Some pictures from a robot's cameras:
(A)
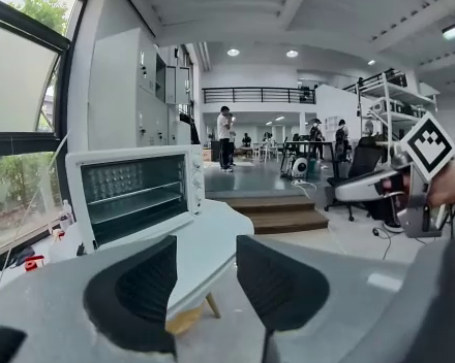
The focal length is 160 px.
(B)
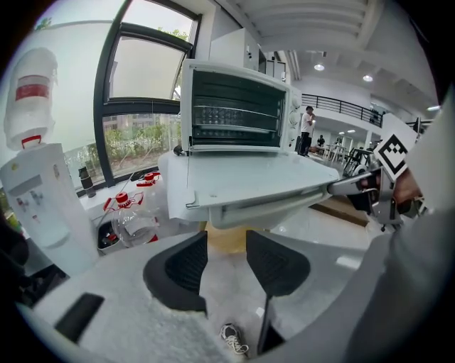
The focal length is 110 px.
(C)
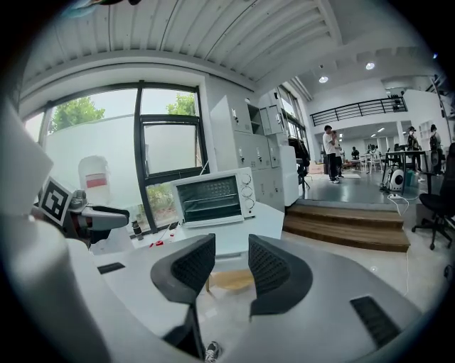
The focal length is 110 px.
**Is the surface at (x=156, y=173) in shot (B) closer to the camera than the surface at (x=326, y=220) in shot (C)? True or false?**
true

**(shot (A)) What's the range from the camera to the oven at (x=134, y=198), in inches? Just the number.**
16.0

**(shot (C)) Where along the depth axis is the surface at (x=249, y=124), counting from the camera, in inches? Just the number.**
46.2

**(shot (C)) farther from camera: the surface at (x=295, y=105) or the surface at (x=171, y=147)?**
surface at (x=295, y=105)

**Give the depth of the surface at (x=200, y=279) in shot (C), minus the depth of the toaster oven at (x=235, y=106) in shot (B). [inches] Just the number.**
-9.0

